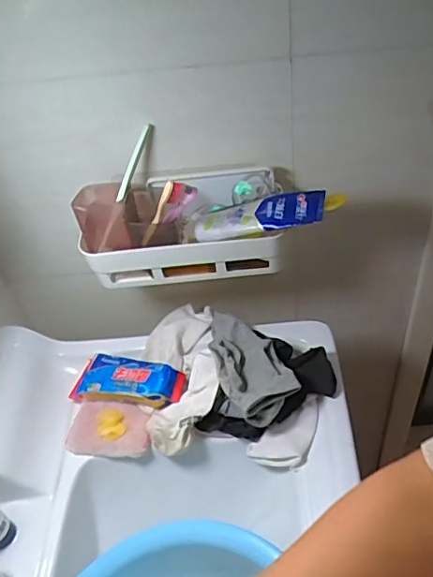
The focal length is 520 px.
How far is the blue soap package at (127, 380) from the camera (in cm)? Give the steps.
Edges: (78, 377), (186, 386)
Actual size ≈ 14.8 cm
Size in the image = √((186 - 78)² + (386 - 377)²) = 108 px
Depth = focal length × actual size / size in the image = 520 × 14.8 / 108 = 71.3 cm
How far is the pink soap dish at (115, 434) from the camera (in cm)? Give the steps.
Edges: (65, 440), (150, 440)
Actual size ≈ 11.4 cm
Size in the image = 150 - 65 = 85 px
Depth = focal length × actual size / size in the image = 520 × 11.4 / 85 = 69.7 cm
